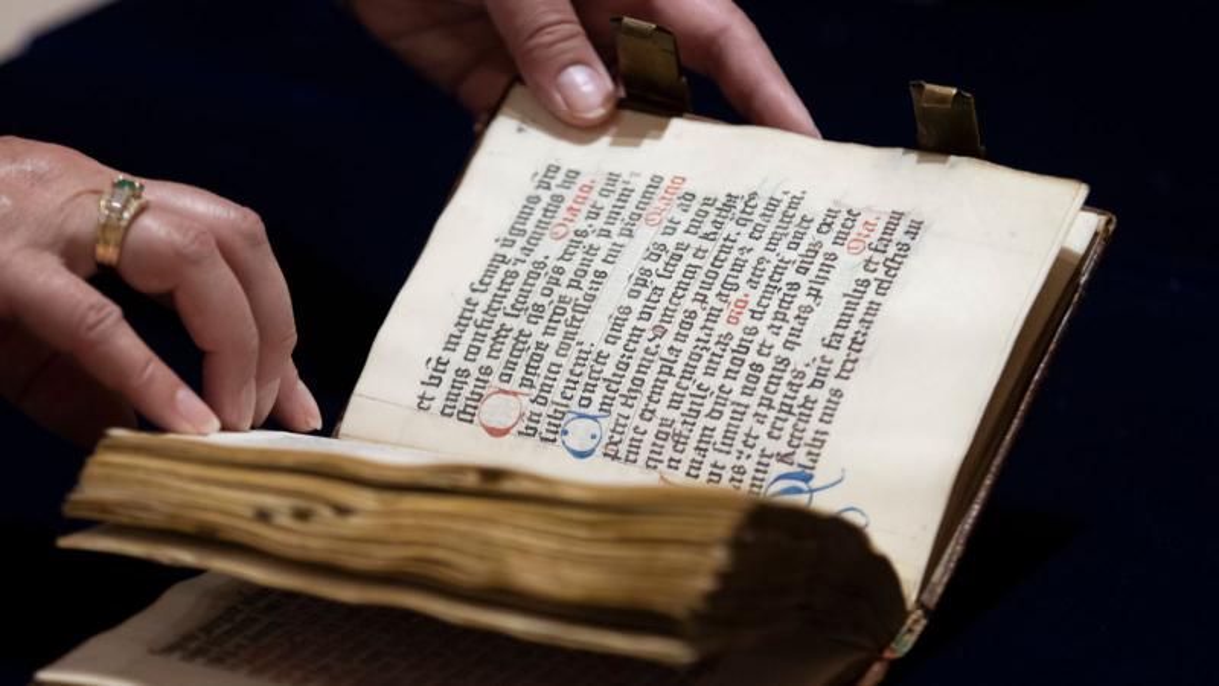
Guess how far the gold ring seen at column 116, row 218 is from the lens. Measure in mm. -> It's 611 millimeters away.
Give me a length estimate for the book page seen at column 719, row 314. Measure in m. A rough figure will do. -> 0.15 meters.
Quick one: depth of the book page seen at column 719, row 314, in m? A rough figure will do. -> The camera is 0.63 meters from the book page seen at column 719, row 314.
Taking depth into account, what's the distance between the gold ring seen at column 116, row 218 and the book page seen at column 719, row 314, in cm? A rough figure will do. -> roughly 15 centimeters
